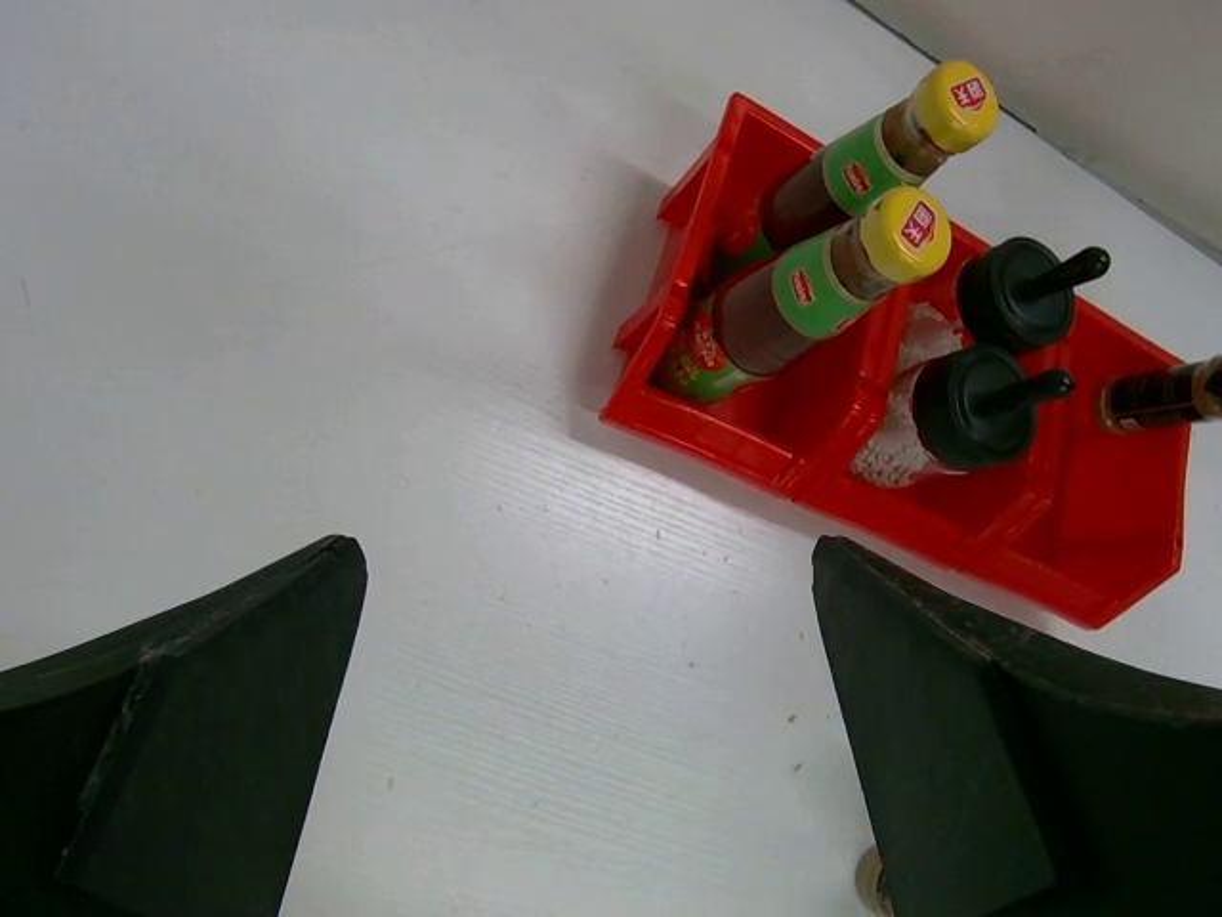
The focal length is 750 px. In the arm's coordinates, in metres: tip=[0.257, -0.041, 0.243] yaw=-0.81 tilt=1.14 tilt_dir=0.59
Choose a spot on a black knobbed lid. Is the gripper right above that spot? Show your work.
Black knobbed lid: at (1016, 291)
Where the gripper would land: (434, 602)
Gap right in the image ≈ 0.279 m
Gap up in the image ≈ 0.160 m
Image right, in the arm's axes = (cos(yaw), sin(yaw)) = (cos(-0.81), sin(-0.81)) = (0.689, -0.724)
Image up, in the arm's axes = (-sin(yaw), cos(yaw)) = (0.724, 0.689)
Move = gap right × image right + gap up × image up = 0.279 × (0.689, -0.724) + 0.160 × (0.724, 0.689) = (0.308, -0.092) m
New position = tip + move = (0.257, -0.041) + (0.308, -0.092) = (0.565, -0.133) m
Length of the move = √(0.308² + (-0.092)²) = 0.321 m
Lined up (within 0.02 m)? 0.321 ≥ 0.02, so no
